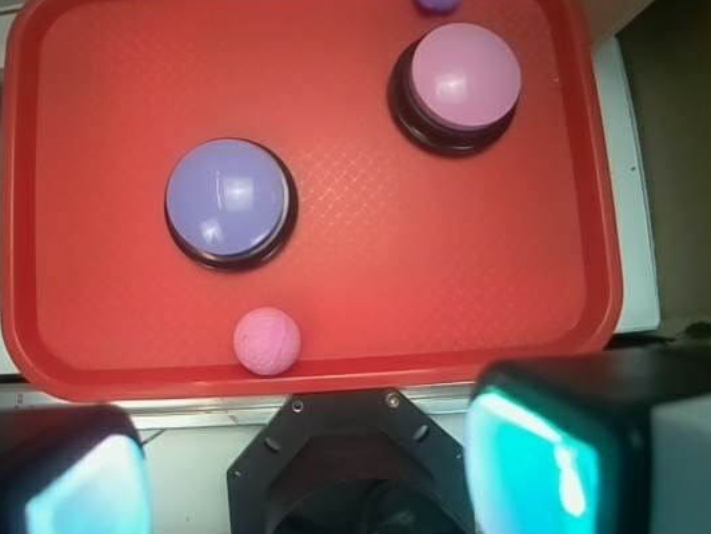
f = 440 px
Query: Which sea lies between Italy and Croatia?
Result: The Adriatic Sea lies between Italy and Croatia.
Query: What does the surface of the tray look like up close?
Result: It has a fine raised crisscross texture.
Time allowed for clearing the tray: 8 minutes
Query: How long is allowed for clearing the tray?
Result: The time allowed is 8 minutes.
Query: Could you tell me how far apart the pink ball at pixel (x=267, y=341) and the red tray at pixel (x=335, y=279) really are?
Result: Approx. 6.6 cm
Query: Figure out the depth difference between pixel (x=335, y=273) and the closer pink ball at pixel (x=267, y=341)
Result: Approx. 4.4 cm
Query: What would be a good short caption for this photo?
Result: Buttons and a ball on a tray
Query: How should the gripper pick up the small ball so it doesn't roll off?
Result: Grip both sides gently
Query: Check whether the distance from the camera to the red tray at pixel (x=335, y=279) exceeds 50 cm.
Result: No
